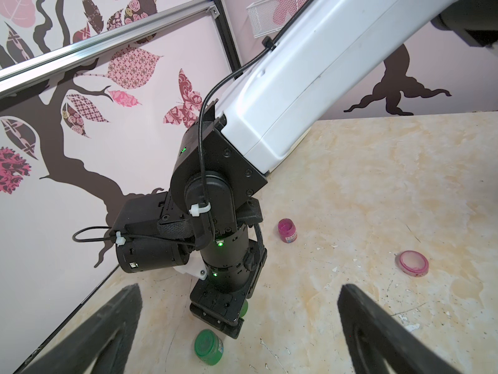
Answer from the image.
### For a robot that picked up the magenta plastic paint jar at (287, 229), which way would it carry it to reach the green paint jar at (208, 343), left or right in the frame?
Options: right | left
left

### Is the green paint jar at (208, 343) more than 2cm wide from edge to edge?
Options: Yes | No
Yes

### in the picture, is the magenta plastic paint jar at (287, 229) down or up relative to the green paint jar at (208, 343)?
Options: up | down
up

